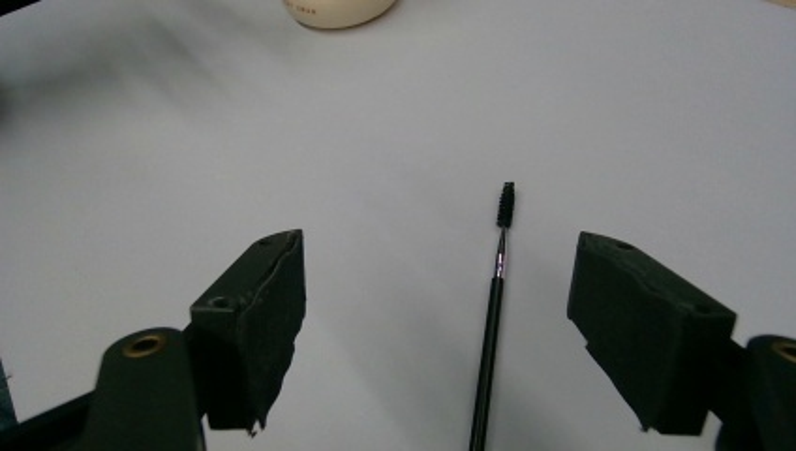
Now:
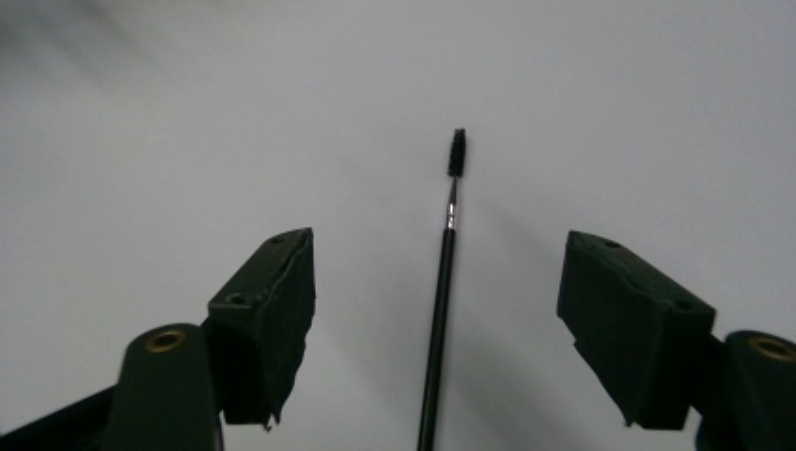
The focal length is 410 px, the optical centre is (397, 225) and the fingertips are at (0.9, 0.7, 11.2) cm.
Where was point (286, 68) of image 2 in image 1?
[344, 114]
